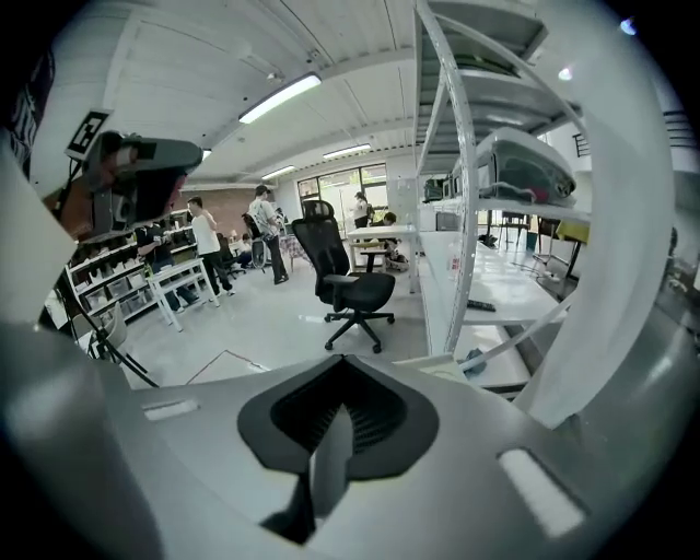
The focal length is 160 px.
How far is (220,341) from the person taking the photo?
4.756ft

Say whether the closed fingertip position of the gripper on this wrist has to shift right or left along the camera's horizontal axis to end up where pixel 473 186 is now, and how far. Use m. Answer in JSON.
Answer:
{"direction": "right", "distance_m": 0.333}

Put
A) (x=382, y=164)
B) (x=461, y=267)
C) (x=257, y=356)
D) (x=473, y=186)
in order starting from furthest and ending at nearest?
(x=382, y=164)
(x=257, y=356)
(x=461, y=267)
(x=473, y=186)

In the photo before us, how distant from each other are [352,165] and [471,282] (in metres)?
5.25

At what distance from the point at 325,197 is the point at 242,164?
8.920 feet

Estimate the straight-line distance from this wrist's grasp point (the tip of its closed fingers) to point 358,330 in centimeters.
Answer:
148.3

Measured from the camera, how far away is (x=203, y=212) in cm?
196.8

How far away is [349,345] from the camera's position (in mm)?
1356

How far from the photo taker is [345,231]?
5186 millimetres

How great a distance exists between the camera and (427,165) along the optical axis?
137.0cm

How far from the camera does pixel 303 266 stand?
142.92 inches

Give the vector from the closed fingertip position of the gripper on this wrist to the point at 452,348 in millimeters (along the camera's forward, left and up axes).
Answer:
(432, -400, -229)

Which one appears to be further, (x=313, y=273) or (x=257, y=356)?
(x=313, y=273)

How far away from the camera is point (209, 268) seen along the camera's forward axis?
2290 millimetres

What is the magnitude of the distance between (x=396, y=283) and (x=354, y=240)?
0.90 metres

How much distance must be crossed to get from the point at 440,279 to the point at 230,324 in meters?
2.27

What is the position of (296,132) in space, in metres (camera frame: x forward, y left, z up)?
(2.747, 1.107, 2.993)

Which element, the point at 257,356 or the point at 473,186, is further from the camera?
the point at 257,356

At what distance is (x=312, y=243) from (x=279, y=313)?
119.9 centimetres

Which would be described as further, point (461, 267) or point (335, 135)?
point (335, 135)

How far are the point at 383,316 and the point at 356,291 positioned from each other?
483mm

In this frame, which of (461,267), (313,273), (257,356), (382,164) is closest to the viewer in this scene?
(461,267)

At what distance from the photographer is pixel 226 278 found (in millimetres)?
2489

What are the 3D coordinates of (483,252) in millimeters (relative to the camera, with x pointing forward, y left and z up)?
(1171, -1149, 192)

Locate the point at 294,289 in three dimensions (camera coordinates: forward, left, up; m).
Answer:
(2.542, 0.872, -0.234)

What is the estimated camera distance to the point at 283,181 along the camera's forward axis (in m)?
5.14

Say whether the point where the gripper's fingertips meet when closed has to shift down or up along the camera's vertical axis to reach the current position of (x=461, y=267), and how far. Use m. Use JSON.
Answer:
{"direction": "up", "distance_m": 0.075}
